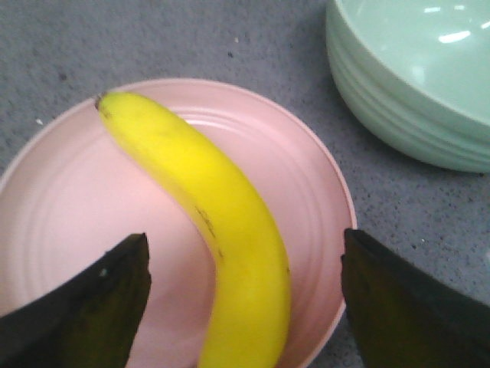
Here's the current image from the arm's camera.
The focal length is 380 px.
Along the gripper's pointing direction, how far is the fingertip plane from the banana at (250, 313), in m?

0.031 metres

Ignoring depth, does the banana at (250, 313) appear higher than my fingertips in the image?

no

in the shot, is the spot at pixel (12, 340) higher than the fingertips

no

